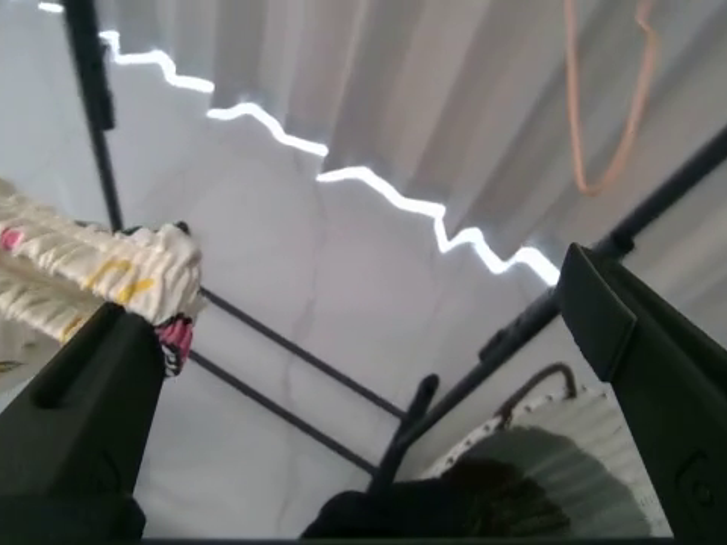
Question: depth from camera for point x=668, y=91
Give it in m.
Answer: 0.971 metres

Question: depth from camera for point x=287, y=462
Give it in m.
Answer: 0.999 metres

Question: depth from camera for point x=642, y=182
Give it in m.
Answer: 1.126 metres

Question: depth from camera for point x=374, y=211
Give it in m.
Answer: 1.421 metres

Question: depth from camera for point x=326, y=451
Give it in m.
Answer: 1.031 metres

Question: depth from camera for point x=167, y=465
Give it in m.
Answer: 0.939 metres

